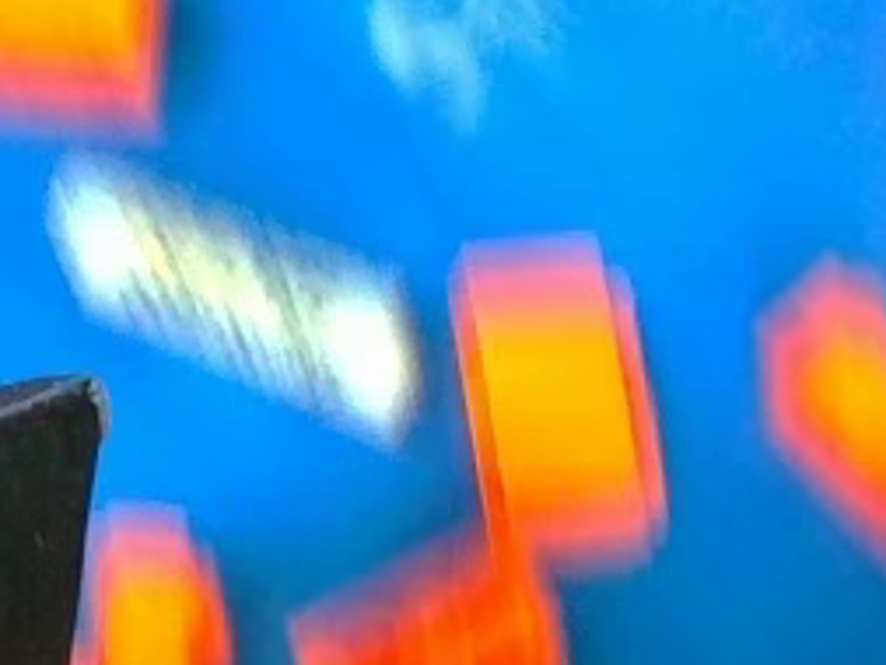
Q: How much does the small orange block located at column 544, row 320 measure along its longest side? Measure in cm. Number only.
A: 4.7
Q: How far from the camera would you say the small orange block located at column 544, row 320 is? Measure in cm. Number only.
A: 18.9
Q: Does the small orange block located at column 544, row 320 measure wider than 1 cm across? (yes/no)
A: Yes.
